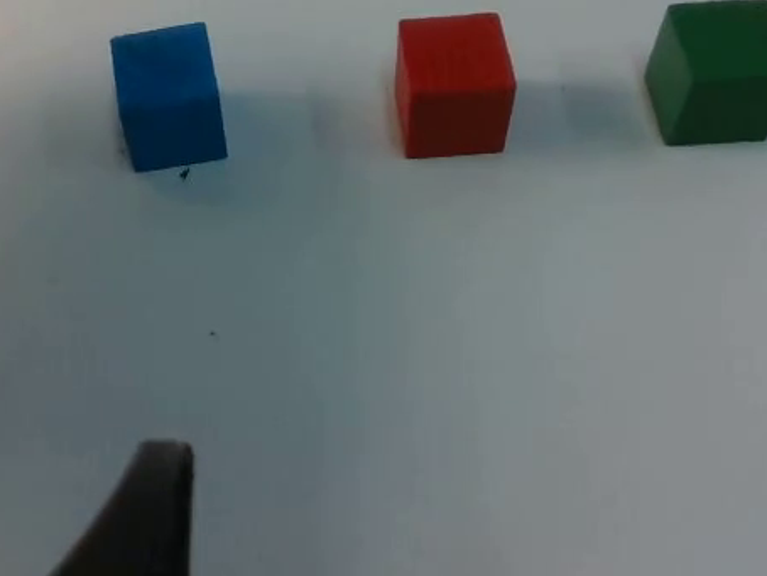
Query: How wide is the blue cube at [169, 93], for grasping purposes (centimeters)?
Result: 4.8 cm, roughly.
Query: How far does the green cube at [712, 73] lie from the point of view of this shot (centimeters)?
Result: Around 46.4 cm.
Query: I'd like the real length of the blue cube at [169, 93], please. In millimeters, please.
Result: Approximately 68 mm.
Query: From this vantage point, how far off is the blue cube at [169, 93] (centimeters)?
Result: It's about 48.7 cm away.
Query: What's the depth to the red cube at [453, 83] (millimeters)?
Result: Around 474 mm.
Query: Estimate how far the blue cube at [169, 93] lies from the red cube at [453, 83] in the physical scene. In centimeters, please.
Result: It comes to 13.2 cm.
